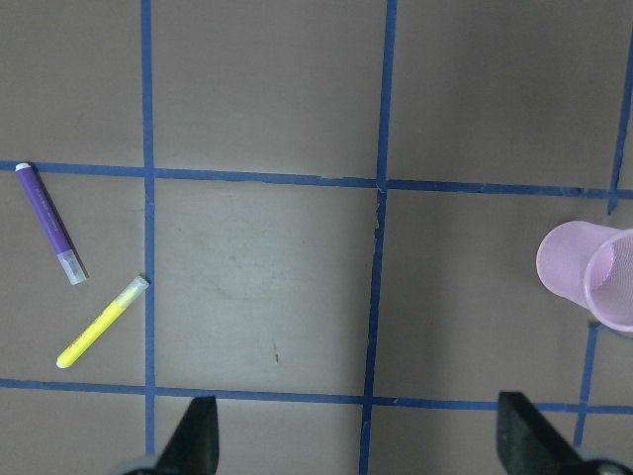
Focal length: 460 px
The gripper is lined up with the cup at (x=584, y=257) once it moves 22 cm to the right and 1 cm up.
Depth-wise, along the approach, the cup at (x=584, y=257) lies in front of the fingers by 24 cm.
